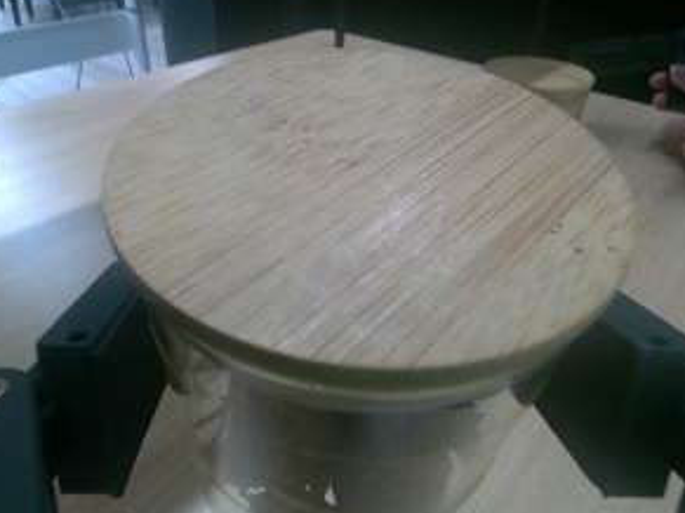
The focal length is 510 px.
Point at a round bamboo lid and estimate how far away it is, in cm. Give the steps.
Location: (370, 212)
Endpoints: (109, 224), (632, 224)
Apparent size = 632 - 109 = 523 px
True size ≈ 6.8 cm
Distance from the camera = focal length × true size / apparent size = 510 × 6.8 / 523 = 6.6 cm
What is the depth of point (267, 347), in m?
0.05
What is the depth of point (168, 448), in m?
0.20
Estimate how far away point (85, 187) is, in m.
0.37
